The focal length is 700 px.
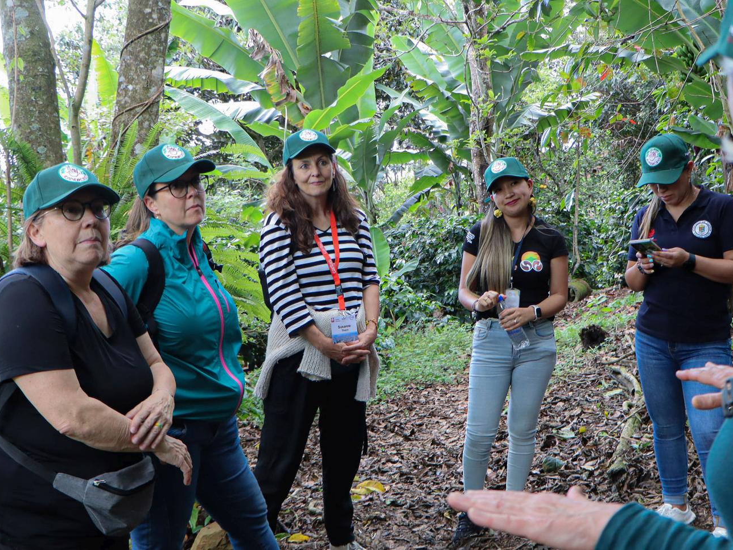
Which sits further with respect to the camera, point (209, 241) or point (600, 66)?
point (600, 66)

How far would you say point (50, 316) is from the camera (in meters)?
2.22

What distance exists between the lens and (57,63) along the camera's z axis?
367 centimetres

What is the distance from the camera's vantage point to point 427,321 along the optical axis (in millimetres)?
10870

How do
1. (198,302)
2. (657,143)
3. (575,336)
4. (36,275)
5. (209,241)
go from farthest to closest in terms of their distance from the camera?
(575,336)
(209,241)
(657,143)
(198,302)
(36,275)

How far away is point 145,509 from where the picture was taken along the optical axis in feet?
8.00

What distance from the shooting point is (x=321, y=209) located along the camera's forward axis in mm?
3897

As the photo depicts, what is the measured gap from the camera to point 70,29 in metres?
16.5

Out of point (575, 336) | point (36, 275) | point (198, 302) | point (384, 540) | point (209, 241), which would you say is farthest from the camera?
point (575, 336)

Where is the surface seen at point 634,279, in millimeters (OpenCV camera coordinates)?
(1475, 27, 3775)

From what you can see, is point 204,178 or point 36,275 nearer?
point 36,275

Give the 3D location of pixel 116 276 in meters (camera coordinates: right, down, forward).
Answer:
(-0.99, 0.01, 2.80)

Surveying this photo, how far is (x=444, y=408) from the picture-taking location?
7.17 m

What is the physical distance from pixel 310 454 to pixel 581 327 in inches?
188

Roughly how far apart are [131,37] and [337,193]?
1.61m

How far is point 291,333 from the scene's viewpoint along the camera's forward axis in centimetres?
361

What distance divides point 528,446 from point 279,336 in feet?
5.24

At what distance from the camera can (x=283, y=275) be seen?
12.1 feet

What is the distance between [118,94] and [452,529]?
3368 mm

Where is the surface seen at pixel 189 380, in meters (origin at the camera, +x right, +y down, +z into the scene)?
(-0.74, 0.45, 2.97)

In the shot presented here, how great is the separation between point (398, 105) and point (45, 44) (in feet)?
19.6

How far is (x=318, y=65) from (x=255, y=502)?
6.23m

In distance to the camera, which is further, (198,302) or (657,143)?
(657,143)
